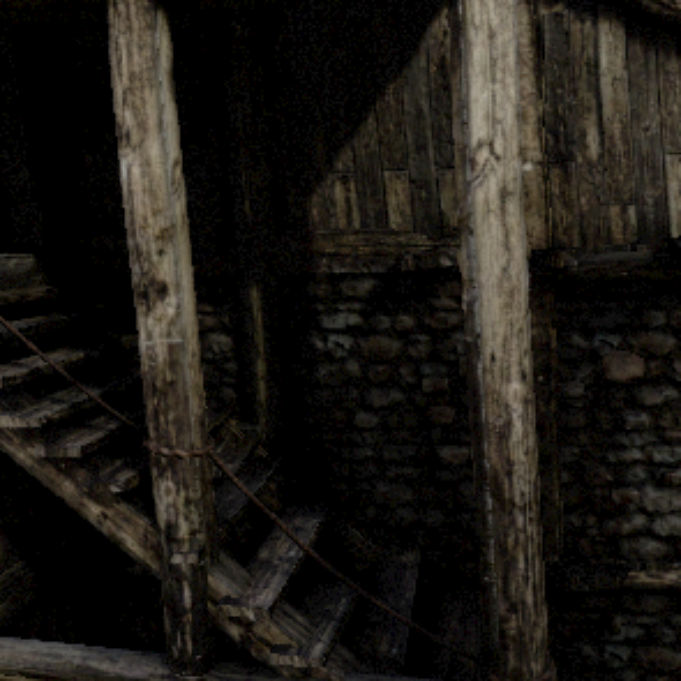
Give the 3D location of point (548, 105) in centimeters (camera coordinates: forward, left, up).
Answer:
(640, -182, 206)

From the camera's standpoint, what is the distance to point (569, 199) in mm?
6489

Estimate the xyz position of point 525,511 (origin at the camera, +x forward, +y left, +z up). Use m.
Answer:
(4.69, -1.18, -1.09)

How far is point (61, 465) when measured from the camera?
17.9ft

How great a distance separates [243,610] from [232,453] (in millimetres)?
1969

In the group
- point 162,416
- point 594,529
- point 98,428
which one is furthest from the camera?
point 594,529

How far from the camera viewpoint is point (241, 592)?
17.4 ft

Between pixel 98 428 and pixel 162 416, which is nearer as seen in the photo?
pixel 162 416

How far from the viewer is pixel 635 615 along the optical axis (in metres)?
6.82

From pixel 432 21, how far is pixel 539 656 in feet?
17.0

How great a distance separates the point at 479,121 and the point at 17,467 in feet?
17.1

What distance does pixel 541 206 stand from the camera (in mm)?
6447

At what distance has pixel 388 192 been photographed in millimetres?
6796

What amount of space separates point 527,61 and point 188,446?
427 cm

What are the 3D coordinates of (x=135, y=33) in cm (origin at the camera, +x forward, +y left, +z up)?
(481, 132, 198)

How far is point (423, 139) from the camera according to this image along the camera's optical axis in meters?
6.66

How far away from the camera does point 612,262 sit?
635 centimetres

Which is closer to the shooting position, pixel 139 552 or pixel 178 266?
pixel 178 266

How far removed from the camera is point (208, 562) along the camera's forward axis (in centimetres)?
530

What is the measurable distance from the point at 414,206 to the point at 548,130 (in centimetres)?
134

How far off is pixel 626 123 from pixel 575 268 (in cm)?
130

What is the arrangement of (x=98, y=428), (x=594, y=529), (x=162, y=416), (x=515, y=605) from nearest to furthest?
(x=515, y=605) < (x=162, y=416) < (x=98, y=428) < (x=594, y=529)

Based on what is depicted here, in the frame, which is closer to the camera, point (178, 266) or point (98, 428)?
point (178, 266)
